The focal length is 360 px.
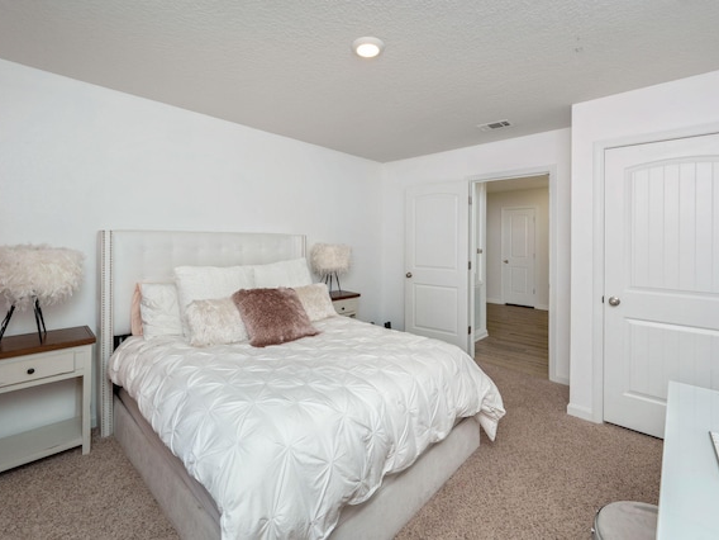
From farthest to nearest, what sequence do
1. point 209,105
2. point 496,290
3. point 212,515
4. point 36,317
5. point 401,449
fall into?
point 496,290, point 209,105, point 36,317, point 401,449, point 212,515

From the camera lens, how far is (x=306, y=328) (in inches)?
98.6

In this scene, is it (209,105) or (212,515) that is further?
(209,105)

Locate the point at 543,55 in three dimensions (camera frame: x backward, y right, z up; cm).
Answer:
(-204, 107, 125)

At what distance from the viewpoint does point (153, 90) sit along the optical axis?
8.50 ft

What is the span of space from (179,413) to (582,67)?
2923 mm

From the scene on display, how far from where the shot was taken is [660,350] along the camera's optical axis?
242 centimetres

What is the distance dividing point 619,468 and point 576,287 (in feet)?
4.12

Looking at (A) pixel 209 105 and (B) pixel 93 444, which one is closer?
(B) pixel 93 444

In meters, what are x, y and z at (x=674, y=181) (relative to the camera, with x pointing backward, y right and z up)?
(-2.34, 2.11, 0.59)

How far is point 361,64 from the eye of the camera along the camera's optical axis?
2160mm

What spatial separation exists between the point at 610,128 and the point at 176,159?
3375mm

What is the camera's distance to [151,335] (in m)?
2.38

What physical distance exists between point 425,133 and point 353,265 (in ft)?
5.91

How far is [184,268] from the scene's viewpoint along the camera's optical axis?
101 inches

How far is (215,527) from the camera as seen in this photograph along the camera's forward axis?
4.25 ft

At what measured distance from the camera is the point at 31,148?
2319mm

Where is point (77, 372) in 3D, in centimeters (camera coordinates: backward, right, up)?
(-218, -170, -62)

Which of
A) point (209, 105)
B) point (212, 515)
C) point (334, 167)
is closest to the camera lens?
point (212, 515)

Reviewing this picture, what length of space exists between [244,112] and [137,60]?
91 centimetres

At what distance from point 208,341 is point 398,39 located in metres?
2.06

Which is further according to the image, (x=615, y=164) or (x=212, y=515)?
(x=615, y=164)

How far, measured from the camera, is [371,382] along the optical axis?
166 cm
